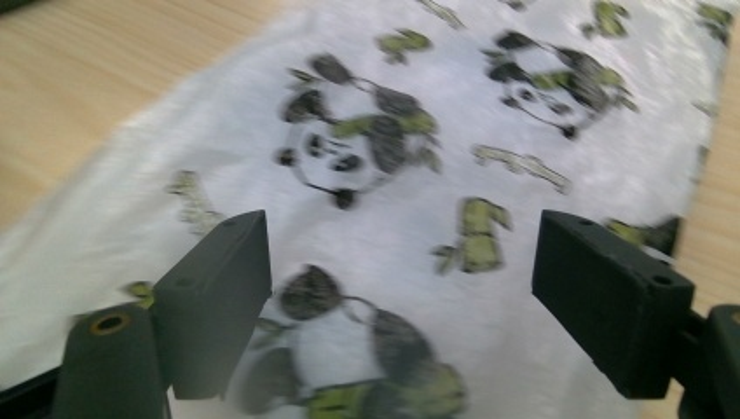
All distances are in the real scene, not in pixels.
line length the point at (655,301) to the point at (245,390): 4.3 inches.
the point at (571,264)–the point at (177,82) distance: 7.9 inches.
camera depth of the point at (721,114): 7.6 inches.
the point at (711,259)–the point at (294,206) distance: 6.6 inches.
more distant of the point at (245,390) / the point at (177,82): The point at (177,82).
the point at (711,259) z distance from camera: 6.0 inches.
distance from camera to the point at (571,264): 3.3 inches.
larger camera distance the point at (294,206) or the point at (655,301): The point at (294,206).
